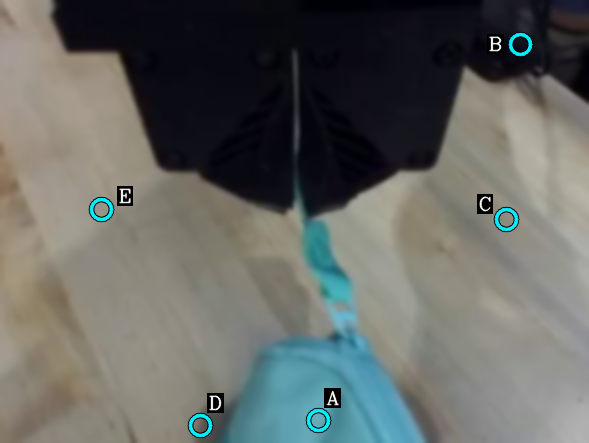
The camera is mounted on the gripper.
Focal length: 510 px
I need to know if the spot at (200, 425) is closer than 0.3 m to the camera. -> yes
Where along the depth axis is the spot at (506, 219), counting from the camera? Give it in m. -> 0.347
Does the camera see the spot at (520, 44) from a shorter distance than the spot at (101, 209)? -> no
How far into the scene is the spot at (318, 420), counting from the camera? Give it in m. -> 0.166
